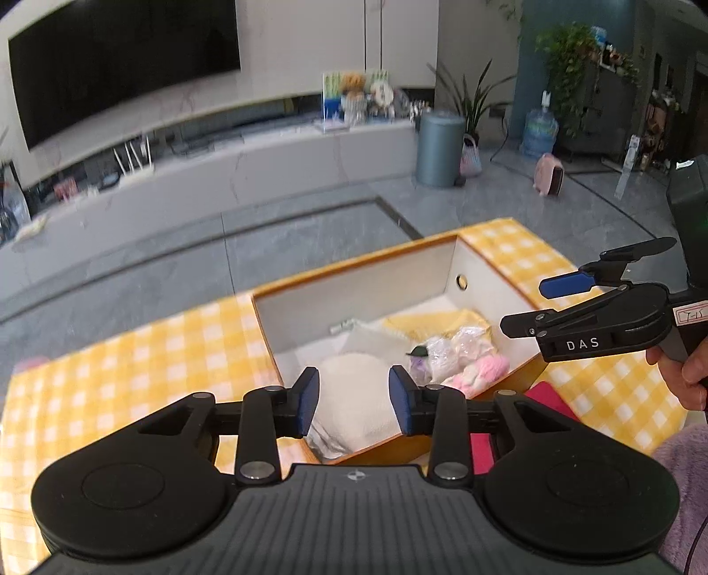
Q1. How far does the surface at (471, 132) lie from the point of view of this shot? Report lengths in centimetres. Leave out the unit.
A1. 182.1

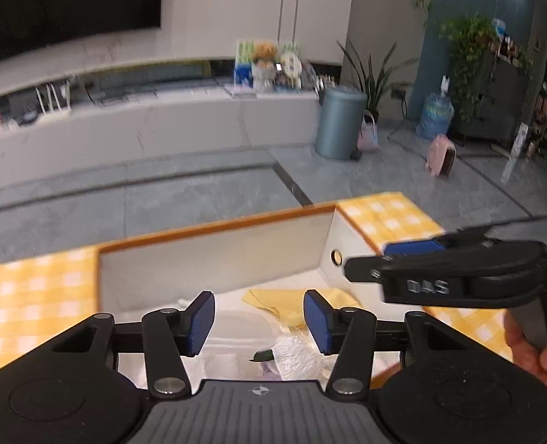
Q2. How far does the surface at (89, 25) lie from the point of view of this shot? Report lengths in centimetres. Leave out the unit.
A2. 106.7

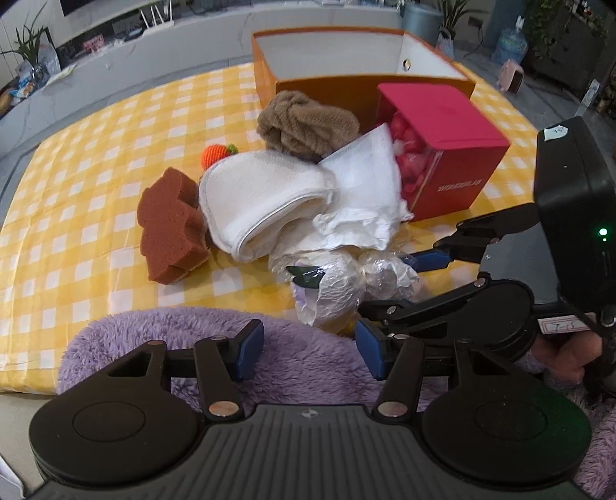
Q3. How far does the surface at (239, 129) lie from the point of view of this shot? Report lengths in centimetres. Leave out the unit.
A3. 39.7

